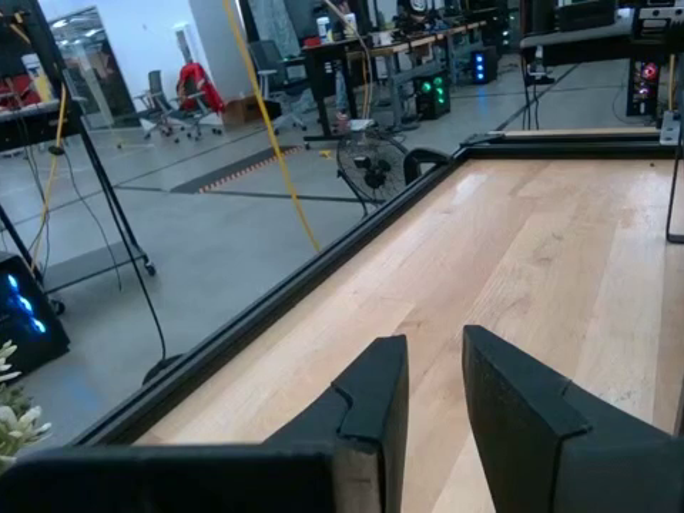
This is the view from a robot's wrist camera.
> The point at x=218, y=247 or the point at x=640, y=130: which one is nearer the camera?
the point at x=640, y=130
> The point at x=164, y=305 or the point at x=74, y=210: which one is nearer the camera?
the point at x=164, y=305
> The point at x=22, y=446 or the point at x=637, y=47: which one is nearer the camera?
the point at x=22, y=446
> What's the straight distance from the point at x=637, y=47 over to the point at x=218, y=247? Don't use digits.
two hundred sixty-seven centimetres
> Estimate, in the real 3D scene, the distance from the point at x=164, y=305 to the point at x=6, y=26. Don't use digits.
one hundred thirty-eight centimetres
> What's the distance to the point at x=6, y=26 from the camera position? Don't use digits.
two hundred thirteen centimetres
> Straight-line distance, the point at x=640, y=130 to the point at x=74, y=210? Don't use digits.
four hundred thirty-eight centimetres
